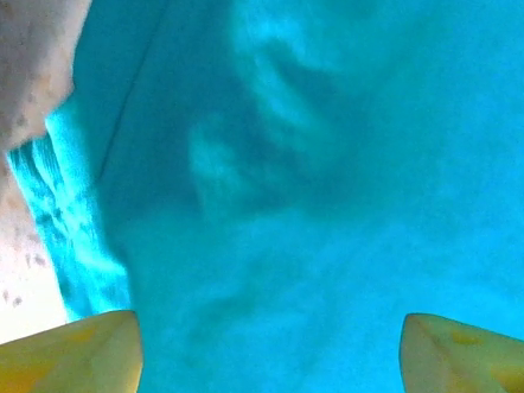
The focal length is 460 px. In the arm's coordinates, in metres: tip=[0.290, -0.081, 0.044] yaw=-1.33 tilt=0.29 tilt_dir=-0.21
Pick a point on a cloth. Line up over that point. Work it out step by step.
Cloth: pixel (351, 112)
Spot straight below the gripper: (254, 269)
Gap right in the image ≈ 0.025 m
Gap up in the image ≈ 0.042 m
Image right, in the arm's axes = (cos(yaw), sin(yaw)) = (cos(-1.33), sin(-1.33)) = (0.238, -0.971)
Image up, in the arm's axes = (-sin(yaw), cos(yaw)) = (0.971, 0.238)
Move = gap right × image right + gap up × image up = 0.025 × (0.238, -0.971) + 0.042 × (0.971, 0.238) = (0.047, -0.014) m
New position = tip + move = (0.290, -0.081) + (0.047, -0.014) = (0.337, -0.095) m
Length of the move = √(0.047² + (-0.014)²) = 0.049 m
Lined up to begin with (within 0.02 m)? 0.049 ≥ 0.02, so no
